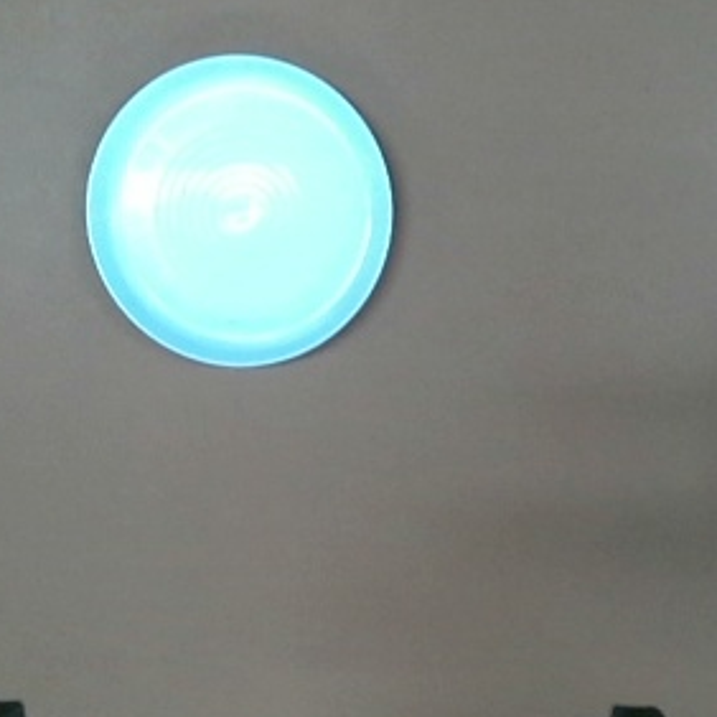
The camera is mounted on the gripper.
the blue plate width, estimated ... 7 inches
the blue plate range from camera ... 24 inches
